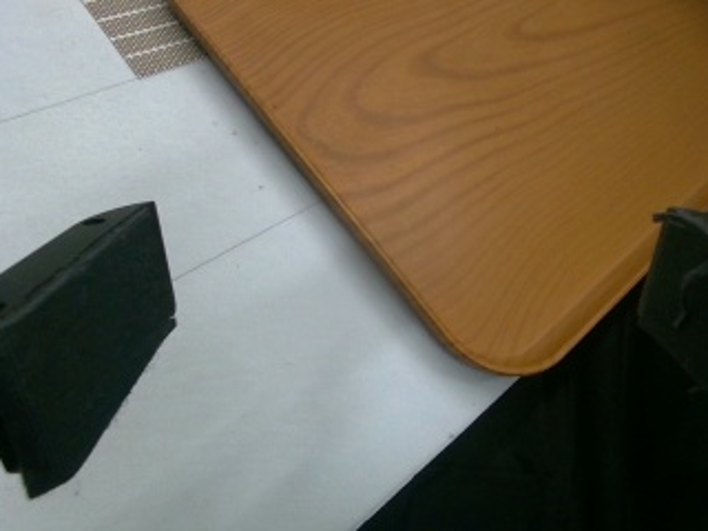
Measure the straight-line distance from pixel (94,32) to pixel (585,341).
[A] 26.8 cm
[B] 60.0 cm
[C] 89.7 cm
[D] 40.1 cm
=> A
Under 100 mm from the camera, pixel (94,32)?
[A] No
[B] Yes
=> A
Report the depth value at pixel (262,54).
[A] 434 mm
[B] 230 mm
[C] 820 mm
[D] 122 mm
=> B
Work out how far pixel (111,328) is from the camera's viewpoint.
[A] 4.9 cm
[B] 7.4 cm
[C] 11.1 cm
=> B
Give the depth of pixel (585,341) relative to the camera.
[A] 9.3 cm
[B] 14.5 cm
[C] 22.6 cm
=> C
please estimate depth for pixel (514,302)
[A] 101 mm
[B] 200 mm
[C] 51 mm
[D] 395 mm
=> B
